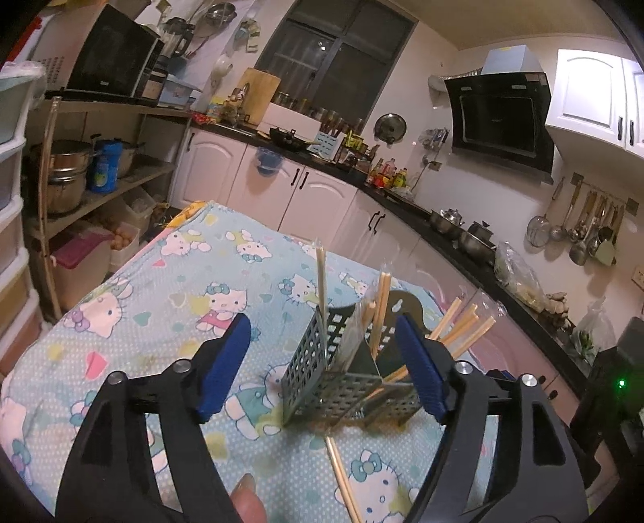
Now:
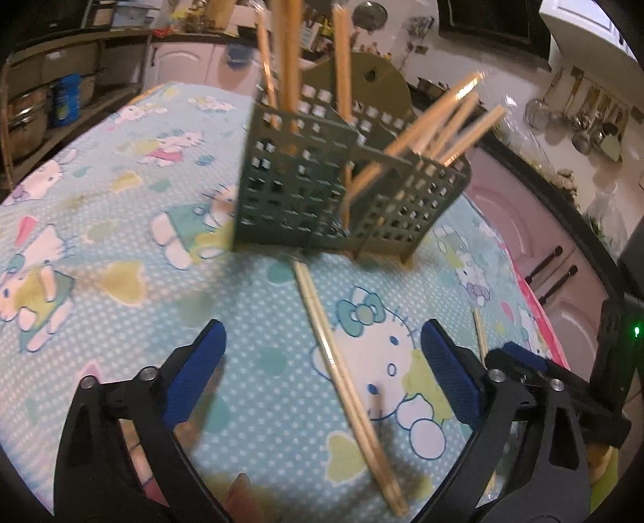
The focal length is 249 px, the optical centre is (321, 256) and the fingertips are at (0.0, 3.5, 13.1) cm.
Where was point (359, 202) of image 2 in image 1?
[374, 401]
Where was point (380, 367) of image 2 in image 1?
[375, 498]
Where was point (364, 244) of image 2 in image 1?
[373, 420]
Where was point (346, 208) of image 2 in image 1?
[364, 403]
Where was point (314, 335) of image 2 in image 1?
[337, 482]
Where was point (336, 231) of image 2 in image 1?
[355, 416]
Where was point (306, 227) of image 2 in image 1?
[336, 415]
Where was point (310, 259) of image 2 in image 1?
[336, 432]
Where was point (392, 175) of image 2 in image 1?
[399, 390]
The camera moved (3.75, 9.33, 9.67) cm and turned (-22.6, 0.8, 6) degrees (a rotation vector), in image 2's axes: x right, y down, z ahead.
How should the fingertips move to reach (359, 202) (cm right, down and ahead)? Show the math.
Same point in image 1: (374, 401)
Lens distortion: too large to triangulate
Depth by eye ≈ 18.9 cm
Right of the camera = (x - centre x) * depth / focal length = (359 - 321) * 18.9 / 249 = 2.9 cm
Down from the camera = (y - centre y) * depth / focal length = (202 - 256) * 18.9 / 249 = -4.1 cm
Offset = (right, down, depth) - fingertips = (2.9, -4.1, 18.9) - (0.0, 3.5, 13.1) = (2.9, -7.6, 5.8) cm
Between the fingers? no
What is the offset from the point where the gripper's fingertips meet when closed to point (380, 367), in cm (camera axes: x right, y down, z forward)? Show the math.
Same point in image 1: (375, 498)
Lens distortion: too large to triangulate
Depth by eye ≈ 15.2 cm
Right of the camera ≈ 3.9 cm
Down from the camera ≈ 7.4 cm
Offset = (right, down, depth) - fingertips = (3.9, 7.4, 15.2) - (0.0, 3.5, 13.1) = (3.9, 3.9, 2.1) cm
Between the fingers? no
